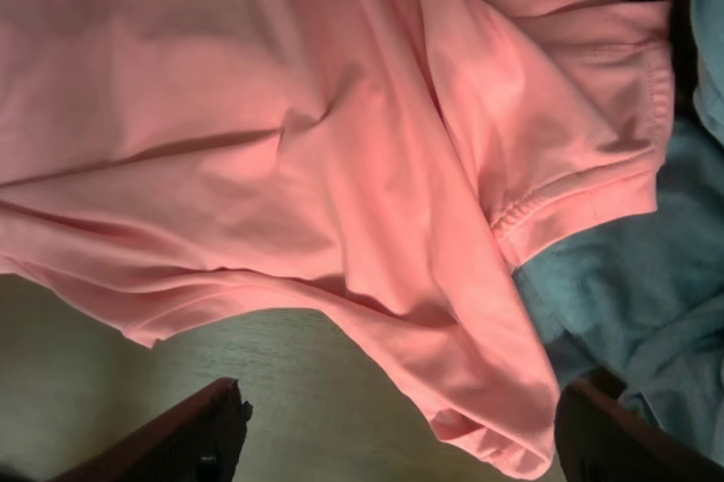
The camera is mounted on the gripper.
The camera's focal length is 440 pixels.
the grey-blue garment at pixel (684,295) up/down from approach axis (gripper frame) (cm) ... down 2
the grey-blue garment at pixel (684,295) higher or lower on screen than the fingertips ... higher
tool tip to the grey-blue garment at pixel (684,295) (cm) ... 14
